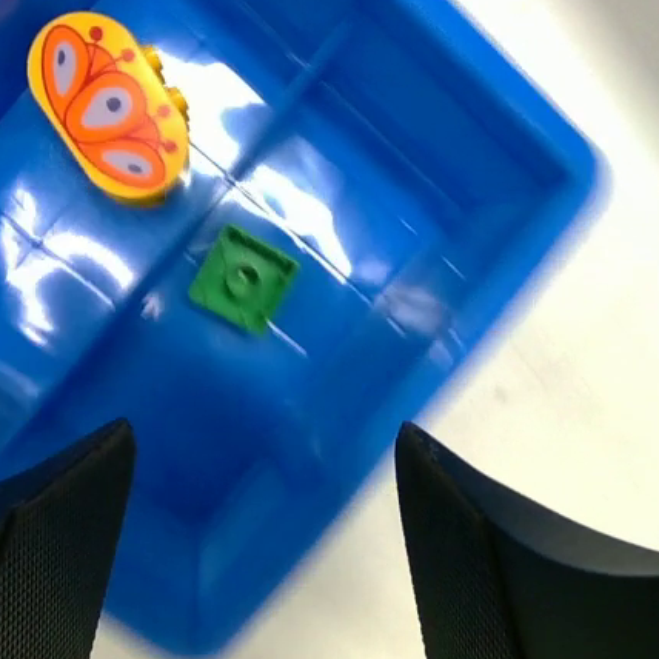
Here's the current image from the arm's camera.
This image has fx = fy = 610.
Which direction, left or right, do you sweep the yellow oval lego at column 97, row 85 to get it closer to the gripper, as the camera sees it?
Right
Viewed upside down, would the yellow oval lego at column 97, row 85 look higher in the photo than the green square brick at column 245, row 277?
No
